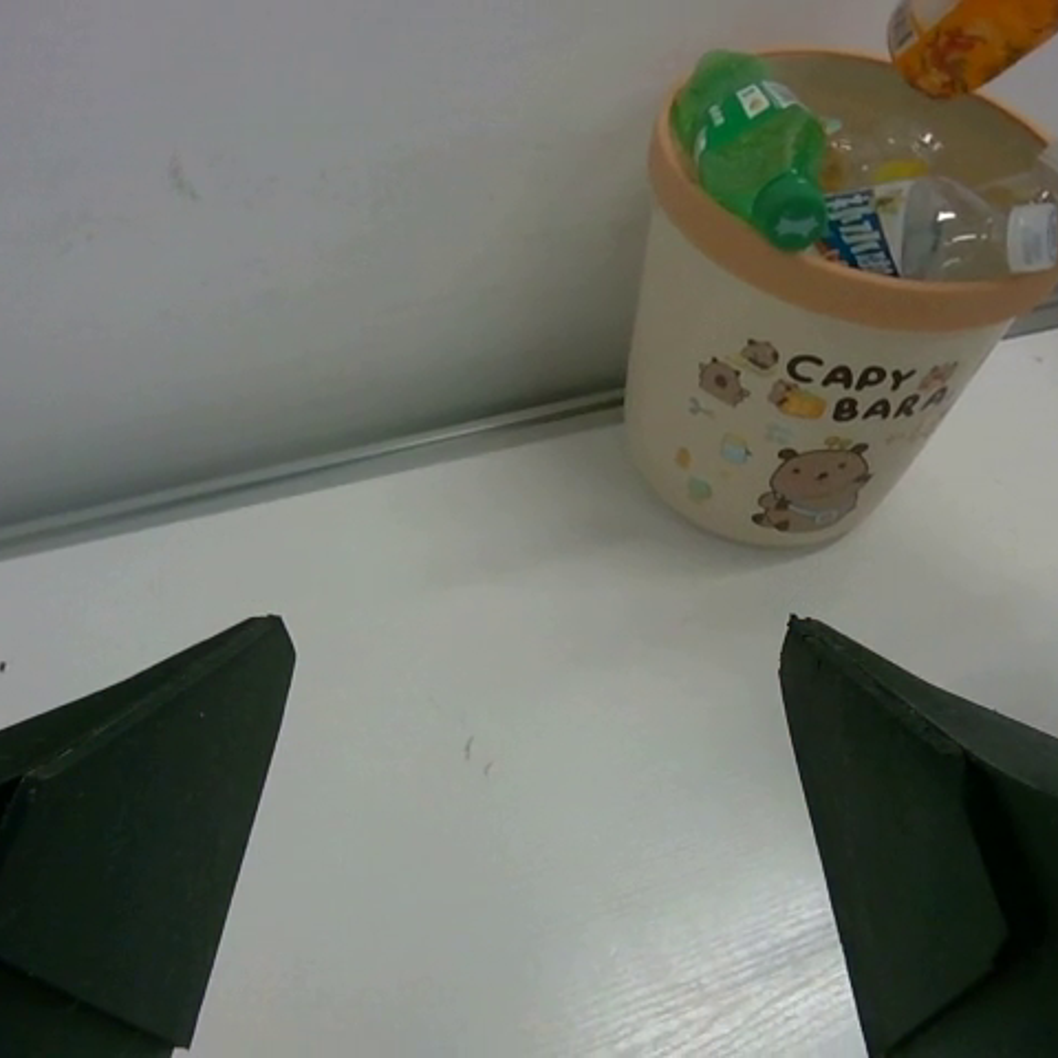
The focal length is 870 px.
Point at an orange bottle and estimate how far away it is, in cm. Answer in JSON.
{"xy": [951, 45], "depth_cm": 40.2}
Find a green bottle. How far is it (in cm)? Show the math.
Position in the image: (757, 144)
Opposite edges: (710, 194), (805, 106)
Apparent span = sqrt((805 - 710)**2 + (194 - 106)**2) = 129 px
True span ~ 5.9 cm
Distance from the camera = focal length * true span / apparent span = 870 * 5.9 / 129 = 39.8 cm
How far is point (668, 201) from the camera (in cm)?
46.1
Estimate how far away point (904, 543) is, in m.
0.631
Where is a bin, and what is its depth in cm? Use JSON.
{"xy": [790, 375], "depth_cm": 47.8}
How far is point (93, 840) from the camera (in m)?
0.089
